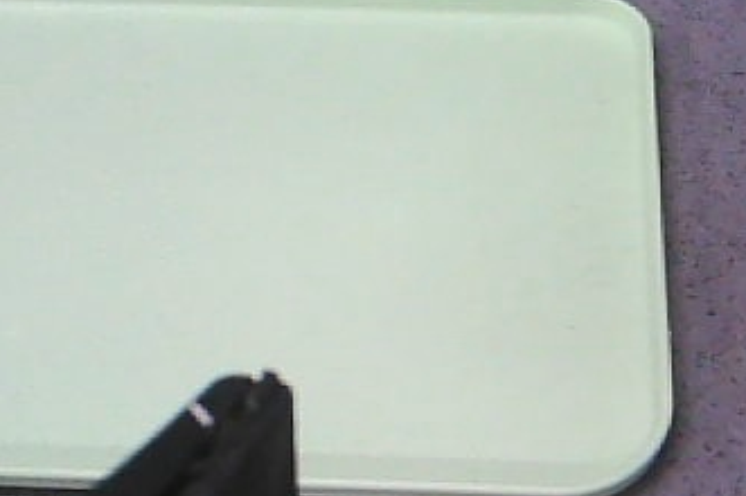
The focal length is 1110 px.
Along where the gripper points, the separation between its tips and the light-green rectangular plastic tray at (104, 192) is 289 millimetres.
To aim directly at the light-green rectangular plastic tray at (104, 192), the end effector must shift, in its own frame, down.
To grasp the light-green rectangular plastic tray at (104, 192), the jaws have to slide left.
